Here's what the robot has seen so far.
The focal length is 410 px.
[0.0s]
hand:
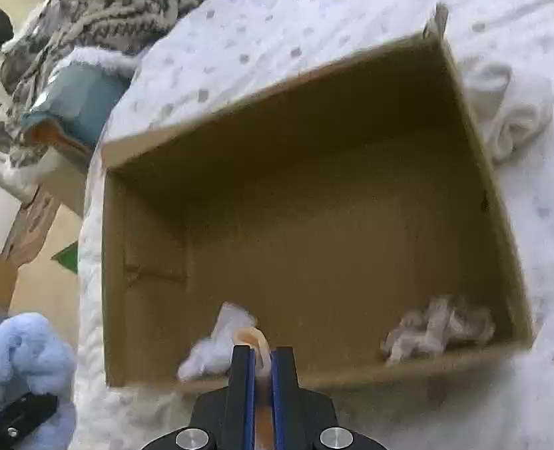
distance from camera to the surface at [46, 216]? approximately 226.8 cm
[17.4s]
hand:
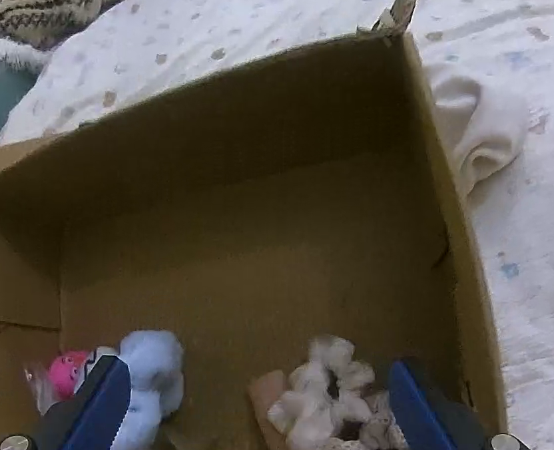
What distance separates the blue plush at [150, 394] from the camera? approximately 18.4 cm
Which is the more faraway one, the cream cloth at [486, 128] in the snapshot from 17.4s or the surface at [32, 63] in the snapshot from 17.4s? the surface at [32, 63] in the snapshot from 17.4s
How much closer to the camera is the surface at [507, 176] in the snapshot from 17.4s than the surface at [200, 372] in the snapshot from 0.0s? 5.4 cm
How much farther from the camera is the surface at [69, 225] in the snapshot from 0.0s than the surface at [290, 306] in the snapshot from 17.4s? 173.0 cm
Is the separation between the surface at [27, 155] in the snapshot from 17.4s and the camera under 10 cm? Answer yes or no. no
